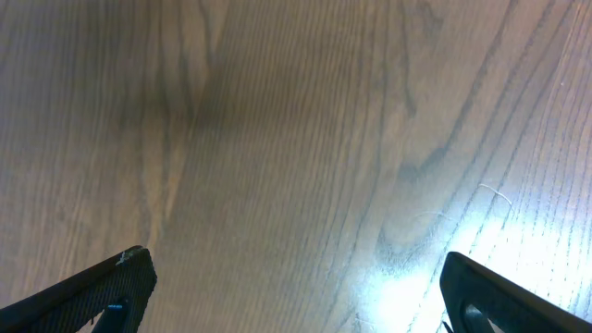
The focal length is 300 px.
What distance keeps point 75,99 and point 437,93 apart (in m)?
0.32

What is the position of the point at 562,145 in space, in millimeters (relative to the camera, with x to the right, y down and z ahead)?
(221, -16, 243)

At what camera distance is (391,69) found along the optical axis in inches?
9.90

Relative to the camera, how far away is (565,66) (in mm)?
241

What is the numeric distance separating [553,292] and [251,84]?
0.31m

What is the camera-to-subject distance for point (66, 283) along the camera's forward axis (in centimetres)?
6.7

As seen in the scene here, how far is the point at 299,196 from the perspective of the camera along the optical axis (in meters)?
0.26

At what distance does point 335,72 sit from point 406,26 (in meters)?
0.07

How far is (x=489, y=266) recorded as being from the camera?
250mm

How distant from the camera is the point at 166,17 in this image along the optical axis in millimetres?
265

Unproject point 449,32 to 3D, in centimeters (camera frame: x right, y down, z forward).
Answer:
(12.9, -11.0, 24.7)

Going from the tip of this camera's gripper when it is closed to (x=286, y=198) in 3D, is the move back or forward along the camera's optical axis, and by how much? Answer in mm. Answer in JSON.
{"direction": "forward", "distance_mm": 166}

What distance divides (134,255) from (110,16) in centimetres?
27.2

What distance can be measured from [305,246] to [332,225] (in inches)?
1.18

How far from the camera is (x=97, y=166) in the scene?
0.900 feet

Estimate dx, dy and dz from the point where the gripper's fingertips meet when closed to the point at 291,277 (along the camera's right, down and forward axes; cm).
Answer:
(-0.1, 6.3, 16.8)

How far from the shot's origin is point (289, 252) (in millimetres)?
262

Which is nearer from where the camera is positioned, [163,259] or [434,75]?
[434,75]

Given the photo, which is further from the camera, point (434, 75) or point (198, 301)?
point (198, 301)

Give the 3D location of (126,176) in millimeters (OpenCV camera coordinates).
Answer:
(-152, 10, 272)

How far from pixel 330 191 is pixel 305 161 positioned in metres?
0.03

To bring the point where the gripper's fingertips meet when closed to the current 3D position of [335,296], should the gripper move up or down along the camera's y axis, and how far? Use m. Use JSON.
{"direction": "down", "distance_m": 0.079}

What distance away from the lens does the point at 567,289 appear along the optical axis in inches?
9.68

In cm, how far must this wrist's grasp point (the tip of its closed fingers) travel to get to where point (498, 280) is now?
5.5
